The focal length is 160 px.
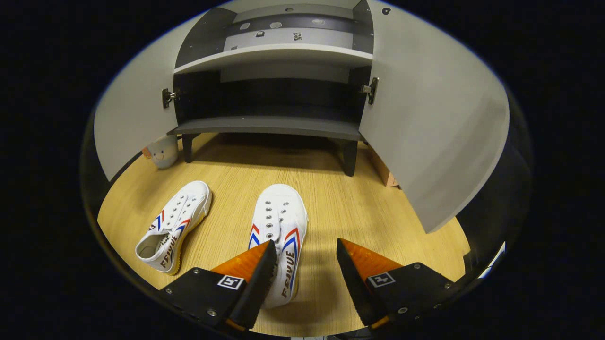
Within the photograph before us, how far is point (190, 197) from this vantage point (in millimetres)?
214

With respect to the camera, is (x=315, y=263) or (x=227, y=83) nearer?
(x=315, y=263)

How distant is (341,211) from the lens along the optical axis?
273 mm

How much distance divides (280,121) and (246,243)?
280mm

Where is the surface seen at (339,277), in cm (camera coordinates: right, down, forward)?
(5.2, 17.4, 16.3)

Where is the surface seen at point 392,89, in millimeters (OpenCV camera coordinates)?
(131, -138, 157)

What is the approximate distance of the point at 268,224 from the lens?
0.181 meters

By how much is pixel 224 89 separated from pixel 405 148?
0.627 meters

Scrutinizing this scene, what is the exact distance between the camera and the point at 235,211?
24.7 cm

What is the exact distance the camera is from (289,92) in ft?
1.612

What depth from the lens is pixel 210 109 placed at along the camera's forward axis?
42.5 cm

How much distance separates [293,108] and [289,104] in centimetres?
8.1

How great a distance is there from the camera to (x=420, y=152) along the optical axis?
0.410ft

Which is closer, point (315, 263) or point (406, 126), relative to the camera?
point (406, 126)

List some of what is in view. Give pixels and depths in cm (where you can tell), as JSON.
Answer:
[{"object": "small pale cup", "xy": [163, 151]}, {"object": "shoe cabinet", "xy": [269, 125], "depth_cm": 28.3}, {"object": "wooden floor", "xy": [331, 199], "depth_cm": 30.0}]

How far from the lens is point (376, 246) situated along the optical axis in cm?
20.8

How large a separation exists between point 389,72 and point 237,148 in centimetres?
45.4

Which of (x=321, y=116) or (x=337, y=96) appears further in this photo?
(x=337, y=96)
